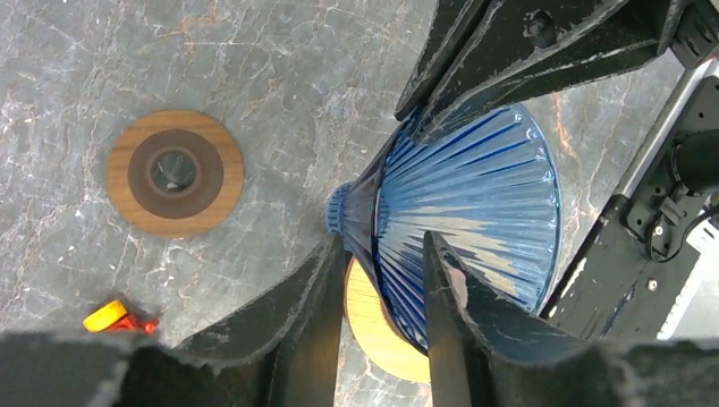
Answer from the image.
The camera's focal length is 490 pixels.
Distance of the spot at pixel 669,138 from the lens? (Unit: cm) Somewhere near 48.4 centimetres.
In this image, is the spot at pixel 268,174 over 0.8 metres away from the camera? no
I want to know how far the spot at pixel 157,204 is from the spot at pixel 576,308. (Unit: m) It comes to 0.385 metres.
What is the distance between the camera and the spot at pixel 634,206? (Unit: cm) 47.1 centimetres, roughly.
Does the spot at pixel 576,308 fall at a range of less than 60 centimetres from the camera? yes
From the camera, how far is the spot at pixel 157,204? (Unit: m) Close to 0.380 metres.
